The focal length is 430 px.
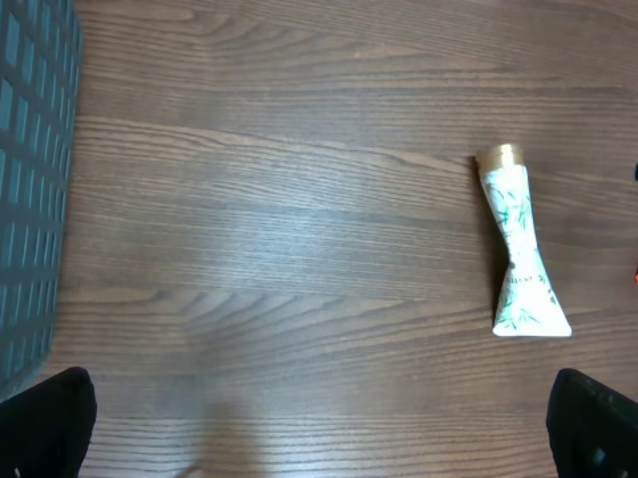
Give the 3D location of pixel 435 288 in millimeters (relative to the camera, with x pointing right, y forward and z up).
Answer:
(128, 478, -55)

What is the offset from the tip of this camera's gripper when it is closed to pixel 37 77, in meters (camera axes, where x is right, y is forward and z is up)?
(-0.180, 0.179, 0.138)

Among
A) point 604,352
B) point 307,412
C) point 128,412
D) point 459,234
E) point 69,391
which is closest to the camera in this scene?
point 69,391

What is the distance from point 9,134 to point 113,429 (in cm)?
28.6

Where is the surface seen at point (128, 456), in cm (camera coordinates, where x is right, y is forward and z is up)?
(-17.8, 39.7, -20.3)

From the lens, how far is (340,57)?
47.2cm

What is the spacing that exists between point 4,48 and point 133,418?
32.4cm

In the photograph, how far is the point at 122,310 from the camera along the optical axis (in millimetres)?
405

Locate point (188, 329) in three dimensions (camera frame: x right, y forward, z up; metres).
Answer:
(-0.127, 0.417, -0.088)

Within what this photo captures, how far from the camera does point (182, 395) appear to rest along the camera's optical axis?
1.351 ft

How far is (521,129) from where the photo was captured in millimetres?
517

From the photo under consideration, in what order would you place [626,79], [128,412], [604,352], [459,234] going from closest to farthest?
[128,412] < [459,234] < [604,352] < [626,79]

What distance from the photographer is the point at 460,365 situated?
1.569ft

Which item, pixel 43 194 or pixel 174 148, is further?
pixel 174 148

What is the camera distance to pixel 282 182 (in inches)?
17.62

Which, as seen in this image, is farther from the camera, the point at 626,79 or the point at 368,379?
the point at 626,79

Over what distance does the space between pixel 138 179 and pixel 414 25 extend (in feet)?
1.145

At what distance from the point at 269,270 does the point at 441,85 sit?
11.38 inches

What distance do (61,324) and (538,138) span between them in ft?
1.825

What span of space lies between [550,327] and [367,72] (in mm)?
338

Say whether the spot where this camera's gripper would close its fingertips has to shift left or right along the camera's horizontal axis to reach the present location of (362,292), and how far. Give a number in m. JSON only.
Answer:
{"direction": "right", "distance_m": 0.048}

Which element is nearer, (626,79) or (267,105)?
(267,105)

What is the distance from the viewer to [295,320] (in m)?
0.441

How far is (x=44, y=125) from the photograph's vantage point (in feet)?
0.981

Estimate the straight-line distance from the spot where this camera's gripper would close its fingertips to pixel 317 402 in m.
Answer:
0.370

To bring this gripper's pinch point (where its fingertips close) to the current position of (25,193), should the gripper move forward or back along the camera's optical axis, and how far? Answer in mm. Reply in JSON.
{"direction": "forward", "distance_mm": 172}

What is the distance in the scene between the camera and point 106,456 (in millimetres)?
393
